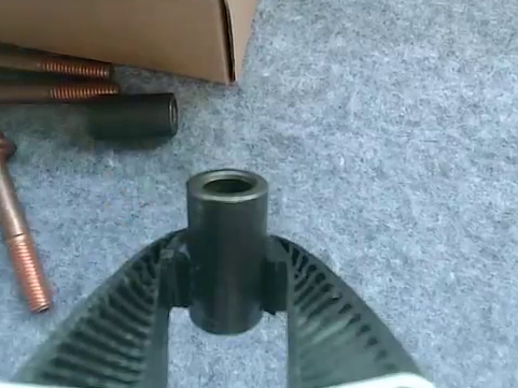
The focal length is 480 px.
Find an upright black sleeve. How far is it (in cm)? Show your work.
Location: (226, 246)
Opposite edges: (189, 252), (266, 252)
Span in pixels = 266 - 189 = 77 px
Real span ≈ 1.8 cm
Distance from the camera = focal length · real span / span in pixels = 480 · 1.8 / 77 = 11.2 cm
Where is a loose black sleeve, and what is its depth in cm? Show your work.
Location: (131, 117)
Opposite edges: (131, 94), (132, 139)
Span in pixels = √((132 - 131)² + (139 - 94)²) = 45 px
Real span ≈ 1.8 cm
Distance from the camera = focal length · real span / span in pixels = 480 · 1.8 / 45 = 19.2 cm
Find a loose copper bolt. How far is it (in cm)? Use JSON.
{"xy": [9, 204], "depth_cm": 19.2}
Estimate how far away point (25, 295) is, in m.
0.183
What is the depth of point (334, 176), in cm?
20.6
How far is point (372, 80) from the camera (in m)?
0.220
